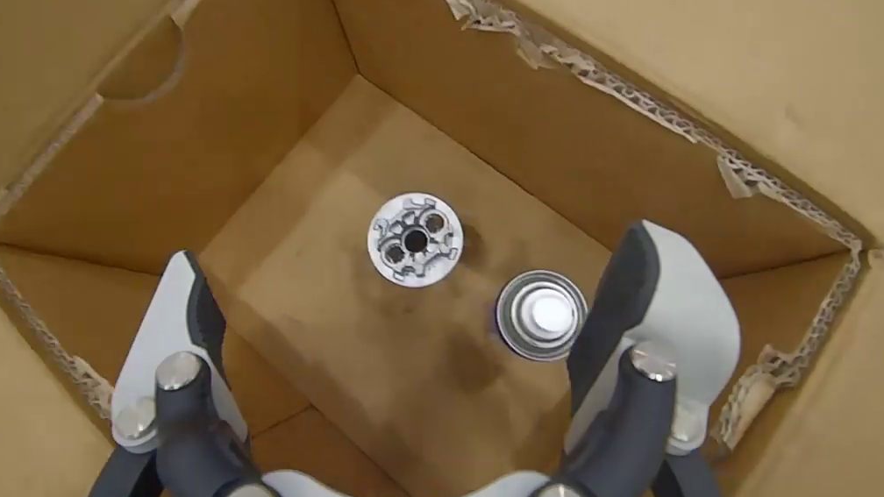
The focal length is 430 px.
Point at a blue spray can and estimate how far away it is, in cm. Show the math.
Pixel: (542, 313)
Opposite edges: (517, 355), (559, 274)
Apparent size = √((559 - 517)² + (355 - 274)²) = 91 px
Physical size ≈ 4.3 cm
Depth = focal length × physical size / apparent size = 430 × 4.3 / 91 = 20.3 cm
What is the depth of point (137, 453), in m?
0.078
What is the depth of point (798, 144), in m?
0.151
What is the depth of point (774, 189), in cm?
15.6
